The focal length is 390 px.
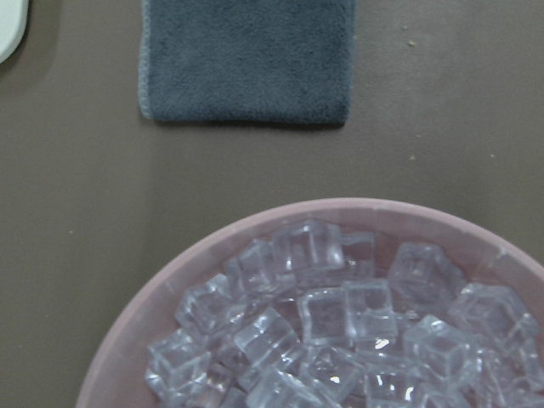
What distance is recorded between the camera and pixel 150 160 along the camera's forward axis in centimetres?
24.1

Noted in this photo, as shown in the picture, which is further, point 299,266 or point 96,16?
point 96,16

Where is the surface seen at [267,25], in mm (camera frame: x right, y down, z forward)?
(-3, -104, 230)

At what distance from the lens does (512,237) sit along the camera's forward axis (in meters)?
0.236

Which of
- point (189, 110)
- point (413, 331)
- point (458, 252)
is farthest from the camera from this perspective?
point (189, 110)

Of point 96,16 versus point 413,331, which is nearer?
point 413,331

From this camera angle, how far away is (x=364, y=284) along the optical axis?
7.01 inches

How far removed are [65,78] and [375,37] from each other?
0.192m

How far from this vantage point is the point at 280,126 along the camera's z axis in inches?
9.38

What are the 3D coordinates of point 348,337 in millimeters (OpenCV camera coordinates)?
(35, 63, 183)

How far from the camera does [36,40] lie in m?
0.245

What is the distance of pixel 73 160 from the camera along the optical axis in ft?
0.797

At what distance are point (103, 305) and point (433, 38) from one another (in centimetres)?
25.7

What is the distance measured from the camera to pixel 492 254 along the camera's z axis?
142 millimetres

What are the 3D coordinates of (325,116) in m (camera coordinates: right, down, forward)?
(0.030, -0.050, 0.227)

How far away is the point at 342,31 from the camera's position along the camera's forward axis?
0.223 metres

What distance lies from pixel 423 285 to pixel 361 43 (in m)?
0.148

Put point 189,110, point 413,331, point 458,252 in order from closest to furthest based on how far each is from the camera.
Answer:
point 458,252 < point 413,331 < point 189,110

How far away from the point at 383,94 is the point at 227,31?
10.0cm

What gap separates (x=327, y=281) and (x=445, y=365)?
0.063 metres

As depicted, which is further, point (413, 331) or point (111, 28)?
point (111, 28)

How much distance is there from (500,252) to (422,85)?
0.132m

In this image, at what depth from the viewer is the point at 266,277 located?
0.176 meters
